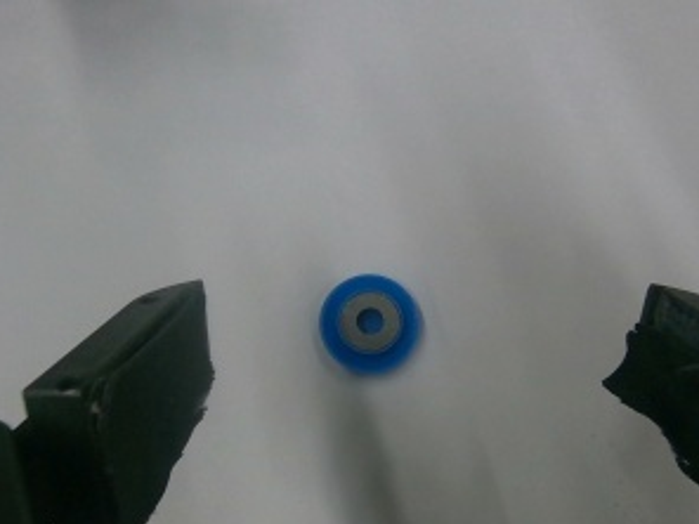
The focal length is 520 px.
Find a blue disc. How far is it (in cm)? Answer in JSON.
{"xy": [369, 315], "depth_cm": 15.2}
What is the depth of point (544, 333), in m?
0.156
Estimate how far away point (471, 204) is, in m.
0.169
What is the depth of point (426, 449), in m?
0.147
